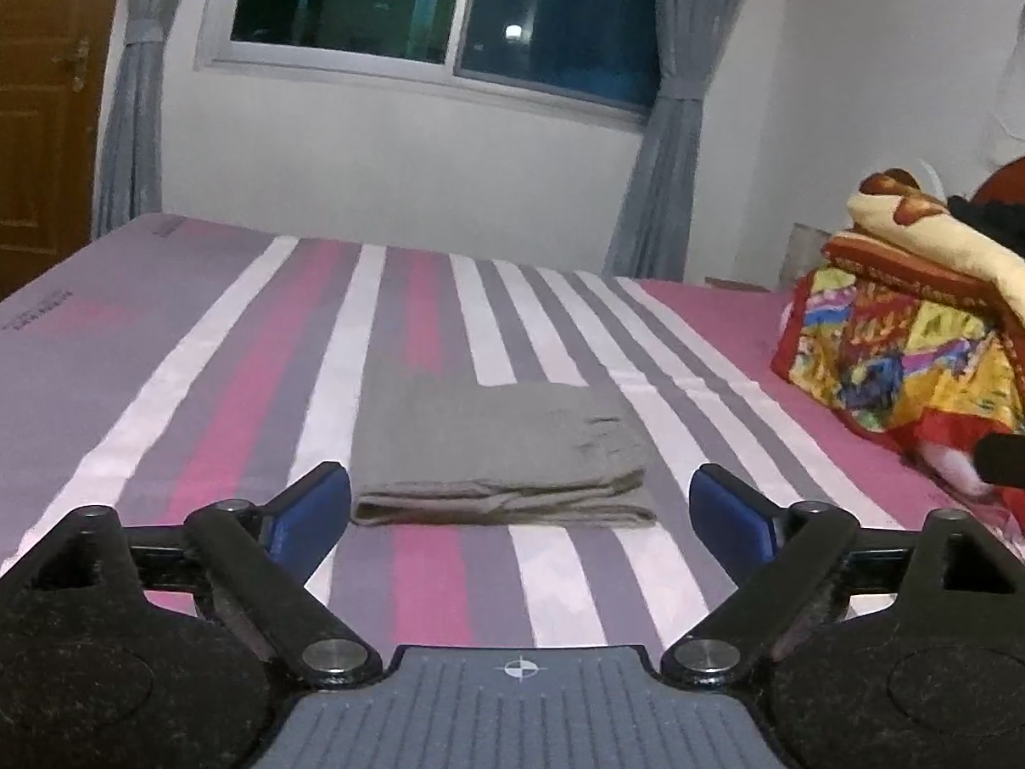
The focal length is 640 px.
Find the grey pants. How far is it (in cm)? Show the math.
Position in the image: (501, 454)
Endpoints: (352, 449), (653, 452)
Span in pixels = sqrt((653 - 352)^2 + (452 - 449)^2) = 301 px
Real span ≈ 29.3 cm
Depth = focal length * real span / span in pixels = 640 * 29.3 / 301 = 62.3 cm
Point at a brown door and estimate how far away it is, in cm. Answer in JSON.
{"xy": [25, 57], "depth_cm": 155.5}
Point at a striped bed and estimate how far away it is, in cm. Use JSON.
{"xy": [98, 378], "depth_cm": 60.2}
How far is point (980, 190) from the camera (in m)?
1.16
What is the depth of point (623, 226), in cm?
221.7
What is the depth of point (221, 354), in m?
0.74
